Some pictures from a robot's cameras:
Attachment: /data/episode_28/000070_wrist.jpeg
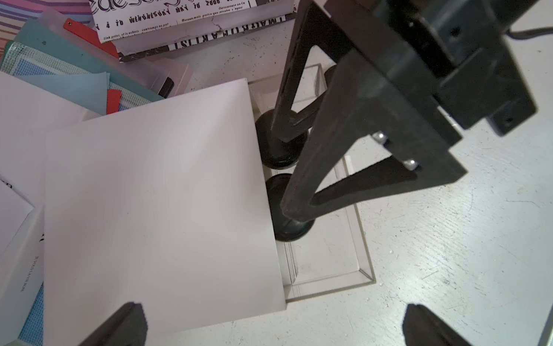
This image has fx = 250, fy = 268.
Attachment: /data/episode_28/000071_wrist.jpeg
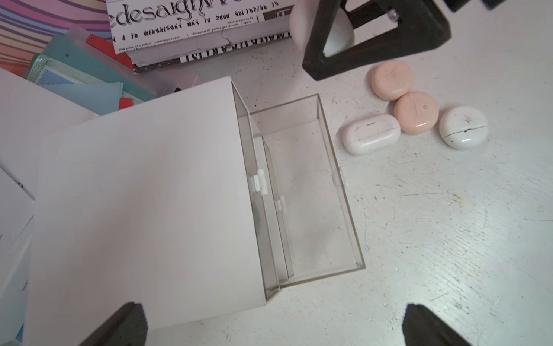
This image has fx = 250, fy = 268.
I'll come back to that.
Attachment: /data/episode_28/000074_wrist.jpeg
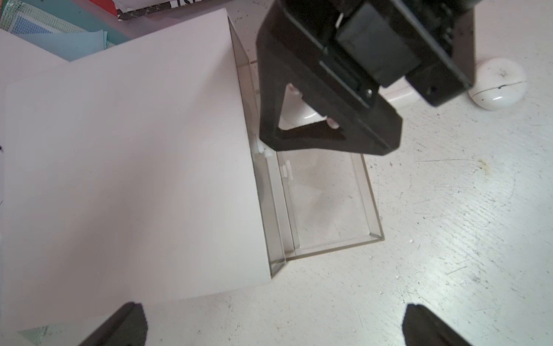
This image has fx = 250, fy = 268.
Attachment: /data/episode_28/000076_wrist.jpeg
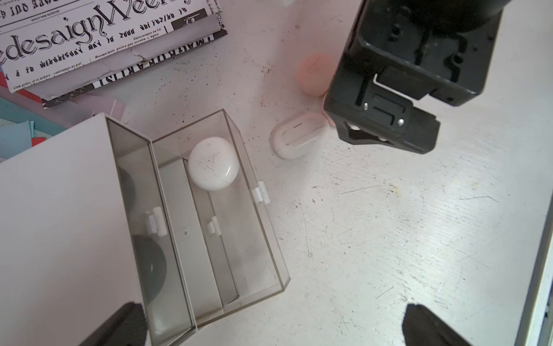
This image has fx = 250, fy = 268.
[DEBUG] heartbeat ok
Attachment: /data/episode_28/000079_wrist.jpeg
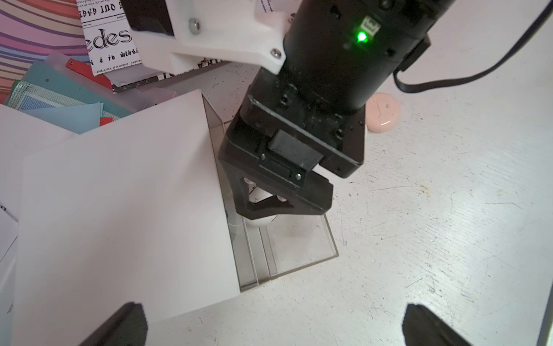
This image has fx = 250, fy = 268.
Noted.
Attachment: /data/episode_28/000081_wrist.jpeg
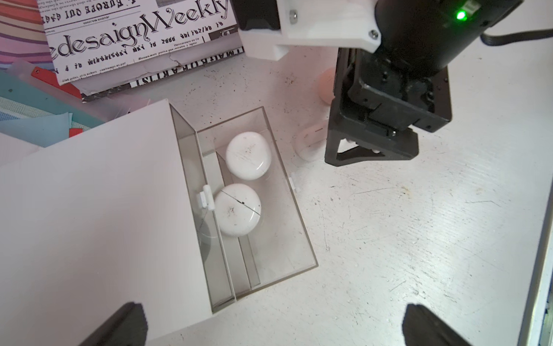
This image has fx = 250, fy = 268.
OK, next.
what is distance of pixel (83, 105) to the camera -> 35.7 cm
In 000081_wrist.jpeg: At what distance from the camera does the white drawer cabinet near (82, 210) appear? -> 18.7 cm
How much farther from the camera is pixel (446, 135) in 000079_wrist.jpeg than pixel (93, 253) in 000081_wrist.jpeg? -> 13.2 cm
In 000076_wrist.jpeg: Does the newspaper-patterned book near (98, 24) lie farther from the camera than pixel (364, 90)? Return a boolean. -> True
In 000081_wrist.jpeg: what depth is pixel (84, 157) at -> 20.0 cm
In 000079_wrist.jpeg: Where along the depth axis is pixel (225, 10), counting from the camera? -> 13.4 cm
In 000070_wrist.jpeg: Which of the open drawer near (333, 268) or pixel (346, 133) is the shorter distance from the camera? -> Pixel (346, 133)
